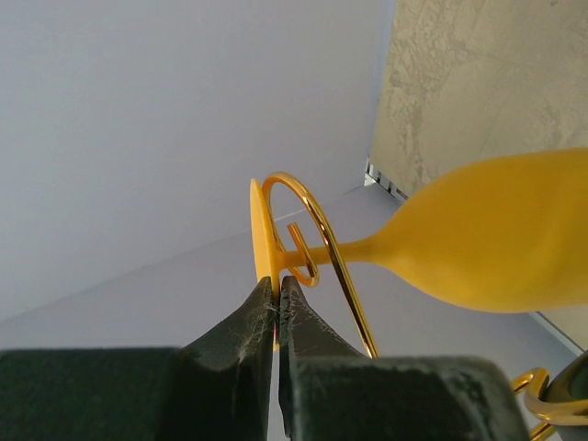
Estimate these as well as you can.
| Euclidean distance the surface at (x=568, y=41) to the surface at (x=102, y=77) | 0.42 m |
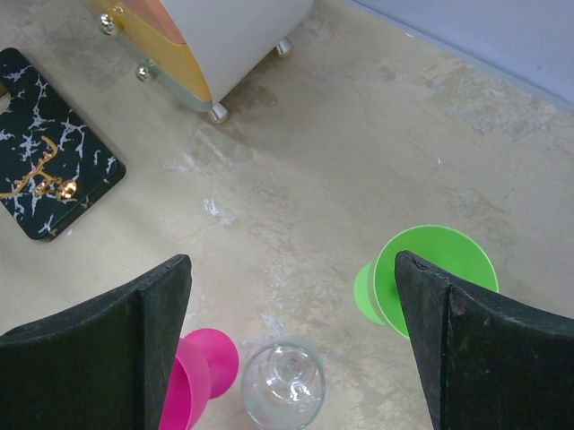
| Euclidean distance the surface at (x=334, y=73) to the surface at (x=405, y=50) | 0.10 m |
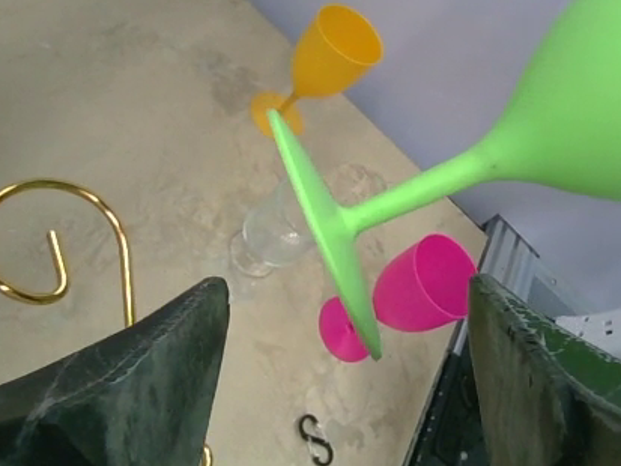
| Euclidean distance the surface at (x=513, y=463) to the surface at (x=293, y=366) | 0.52 m |
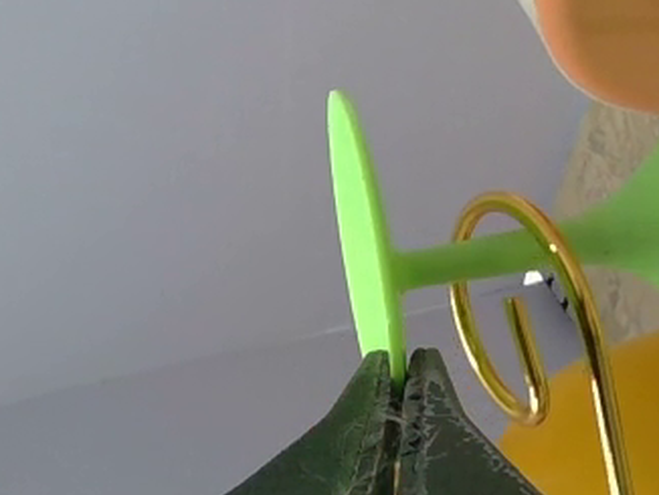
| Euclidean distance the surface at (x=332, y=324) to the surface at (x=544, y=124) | 0.26 m |
